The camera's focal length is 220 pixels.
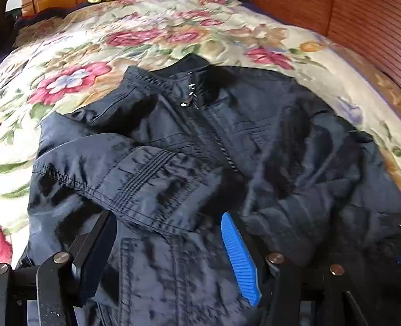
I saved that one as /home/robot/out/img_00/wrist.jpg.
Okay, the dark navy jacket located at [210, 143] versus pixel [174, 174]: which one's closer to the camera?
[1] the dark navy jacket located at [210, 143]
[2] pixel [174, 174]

[2]

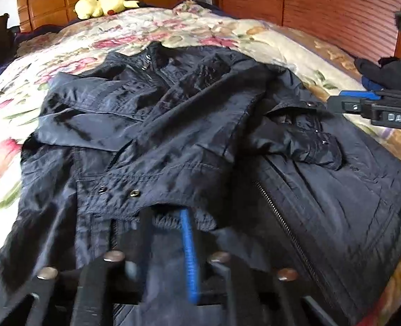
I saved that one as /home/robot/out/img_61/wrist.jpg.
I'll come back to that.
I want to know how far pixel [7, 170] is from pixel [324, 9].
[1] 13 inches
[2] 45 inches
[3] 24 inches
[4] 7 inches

[2]

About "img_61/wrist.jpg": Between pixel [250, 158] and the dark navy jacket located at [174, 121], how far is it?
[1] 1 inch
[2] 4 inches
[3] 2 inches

[2]

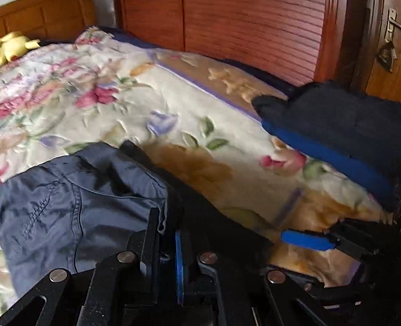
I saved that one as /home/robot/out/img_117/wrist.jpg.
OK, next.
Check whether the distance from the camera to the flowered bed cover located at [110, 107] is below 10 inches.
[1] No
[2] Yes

[1]

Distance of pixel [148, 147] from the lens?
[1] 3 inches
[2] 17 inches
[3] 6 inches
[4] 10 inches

[2]

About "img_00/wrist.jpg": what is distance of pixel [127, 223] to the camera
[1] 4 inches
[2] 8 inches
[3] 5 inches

[2]

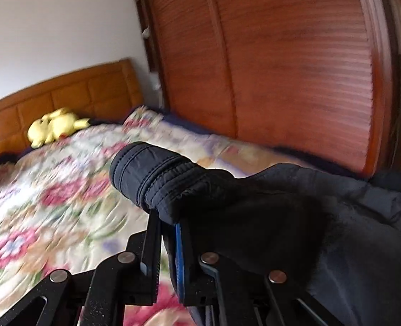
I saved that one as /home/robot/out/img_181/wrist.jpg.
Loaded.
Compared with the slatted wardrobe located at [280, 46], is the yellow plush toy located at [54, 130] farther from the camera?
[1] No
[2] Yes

[2]

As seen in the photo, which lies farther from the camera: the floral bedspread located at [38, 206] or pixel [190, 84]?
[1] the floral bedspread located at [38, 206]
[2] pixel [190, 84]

[2]

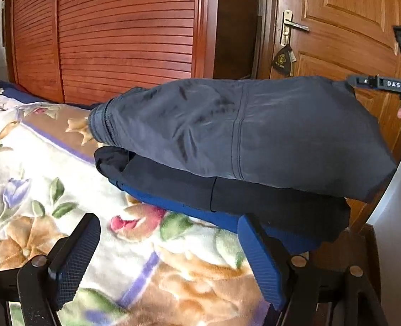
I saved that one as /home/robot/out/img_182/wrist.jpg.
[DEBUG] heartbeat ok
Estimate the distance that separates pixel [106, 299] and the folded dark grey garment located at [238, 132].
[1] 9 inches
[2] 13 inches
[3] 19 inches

[1]

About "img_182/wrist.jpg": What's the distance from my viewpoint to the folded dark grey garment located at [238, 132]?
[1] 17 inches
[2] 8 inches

[2]

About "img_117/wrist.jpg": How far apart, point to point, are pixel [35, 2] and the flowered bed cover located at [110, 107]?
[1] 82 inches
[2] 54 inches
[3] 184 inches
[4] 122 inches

[2]

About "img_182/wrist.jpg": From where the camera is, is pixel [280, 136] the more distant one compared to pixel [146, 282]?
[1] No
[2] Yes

[1]

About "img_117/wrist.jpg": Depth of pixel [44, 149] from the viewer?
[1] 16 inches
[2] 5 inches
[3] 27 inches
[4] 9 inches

[1]

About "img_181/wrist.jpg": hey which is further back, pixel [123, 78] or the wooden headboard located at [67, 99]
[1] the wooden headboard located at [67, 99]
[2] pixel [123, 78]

[2]

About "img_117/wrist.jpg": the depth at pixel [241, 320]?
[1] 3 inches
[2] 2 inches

[2]

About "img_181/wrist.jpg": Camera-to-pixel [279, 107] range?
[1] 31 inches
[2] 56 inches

[1]

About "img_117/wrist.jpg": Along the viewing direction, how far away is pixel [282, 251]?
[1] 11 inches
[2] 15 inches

[1]

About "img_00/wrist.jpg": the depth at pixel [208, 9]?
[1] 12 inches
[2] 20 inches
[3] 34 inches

[3]

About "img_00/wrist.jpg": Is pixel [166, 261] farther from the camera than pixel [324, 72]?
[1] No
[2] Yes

[1]

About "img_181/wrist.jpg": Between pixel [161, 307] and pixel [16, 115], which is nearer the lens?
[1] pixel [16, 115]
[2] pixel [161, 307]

[2]

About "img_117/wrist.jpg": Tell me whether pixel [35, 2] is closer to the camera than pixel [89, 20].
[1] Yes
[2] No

[1]

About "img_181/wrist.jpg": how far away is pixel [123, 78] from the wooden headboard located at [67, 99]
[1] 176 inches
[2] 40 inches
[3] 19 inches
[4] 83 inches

[3]

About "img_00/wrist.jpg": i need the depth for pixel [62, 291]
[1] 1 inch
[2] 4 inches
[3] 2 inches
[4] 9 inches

[3]

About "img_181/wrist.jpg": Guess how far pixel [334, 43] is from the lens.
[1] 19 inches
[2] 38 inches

[1]

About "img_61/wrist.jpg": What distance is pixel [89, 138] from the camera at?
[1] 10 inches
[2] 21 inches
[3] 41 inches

[1]

